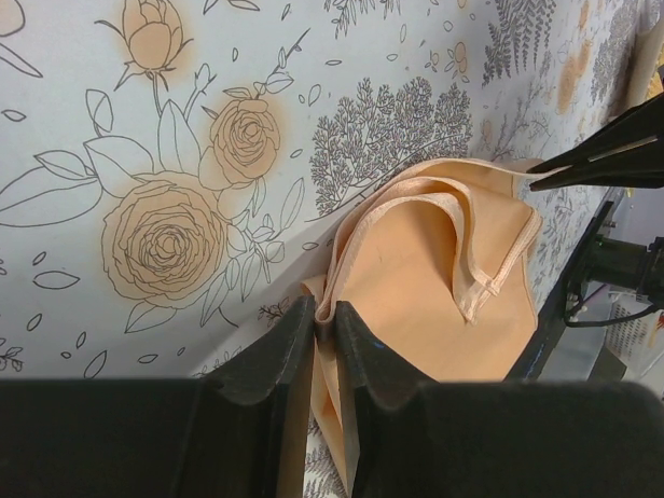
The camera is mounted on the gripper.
Of pixel <619, 60> and pixel <302, 81>, which has the smaller depth? Pixel <302, 81>.
Estimate how far from the lens pixel <120, 77> is. (Unit: centimeters) A rough figure will do. About 10 cm.
Out of pixel <388, 339> and pixel <489, 450>, which one is the farther away? Pixel <388, 339>.
Seen from the camera, which is farther off, pixel <29, 14> or pixel <250, 241>? Pixel <250, 241>.
